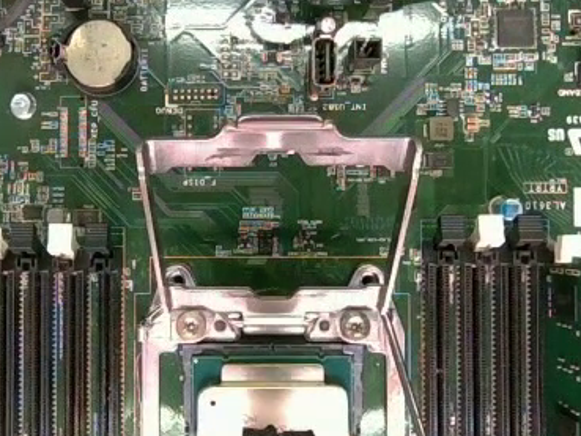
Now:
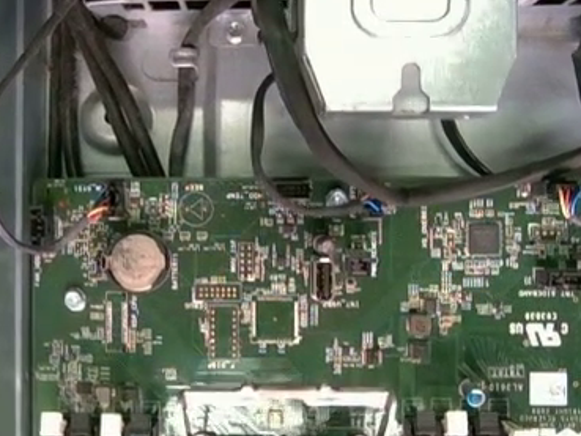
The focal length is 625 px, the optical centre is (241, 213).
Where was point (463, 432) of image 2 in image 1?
[499, 240]
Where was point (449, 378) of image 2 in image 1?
[476, 194]
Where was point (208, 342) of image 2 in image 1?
hidden
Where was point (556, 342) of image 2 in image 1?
out of view
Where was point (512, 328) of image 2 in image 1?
[551, 134]
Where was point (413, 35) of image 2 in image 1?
out of view
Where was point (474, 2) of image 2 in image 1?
out of view
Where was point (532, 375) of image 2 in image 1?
[577, 191]
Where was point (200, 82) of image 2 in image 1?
out of view
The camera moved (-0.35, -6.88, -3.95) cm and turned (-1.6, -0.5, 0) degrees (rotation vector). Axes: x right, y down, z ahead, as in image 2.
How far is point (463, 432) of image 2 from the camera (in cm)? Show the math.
Same point in image 1: (499, 240)
Lens distortion: small
Corrected for the turn = (499, 240) rotated by (1.6, 0.5, 0) degrees = (505, 223)
Shift in y = 223 - 432 = -209 px
Pixels from centre = 223 - 213 = 10 px
Depth = (focal length × move down - pixels from centre × move ahead) / shift = (625 × (-6.88) - 10 × (-3.95)) / (-209) = (-4300 - (-39.5)) / (-209) = -4260.5 / (-209) = 20.4 cm
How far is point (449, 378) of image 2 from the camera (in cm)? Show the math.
Same point in image 1: (476, 194)
Lens distortion: small
Corrected for the turn = (476, 194) rotated by (1.6, 0.5, 0) degrees = (483, 176)
Shift in y = 176 - 378 = -202 px
Pixels from centre = 176 - 213 = -37 px
Depth = (focal length × move down - pixels from centre × move ahead) / shift = (625 × (-6.88) - (-37) × (-3.95)) / (-202) = (-4300 - 146.15) / (-202) = -4446.15 / (-202) = 22.0 cm
